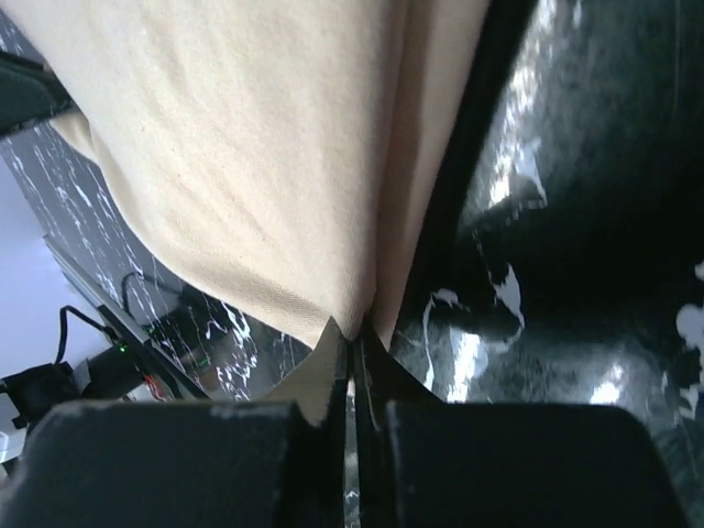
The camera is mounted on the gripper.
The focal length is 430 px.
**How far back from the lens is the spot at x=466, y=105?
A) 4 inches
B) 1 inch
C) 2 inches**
A

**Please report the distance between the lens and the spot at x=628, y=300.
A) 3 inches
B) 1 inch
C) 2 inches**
A

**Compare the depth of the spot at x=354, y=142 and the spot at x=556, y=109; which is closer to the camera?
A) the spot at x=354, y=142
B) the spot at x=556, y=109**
B

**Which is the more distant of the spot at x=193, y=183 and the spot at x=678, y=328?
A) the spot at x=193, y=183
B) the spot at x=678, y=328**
A

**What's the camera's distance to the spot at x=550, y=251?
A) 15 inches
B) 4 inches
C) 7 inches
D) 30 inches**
B

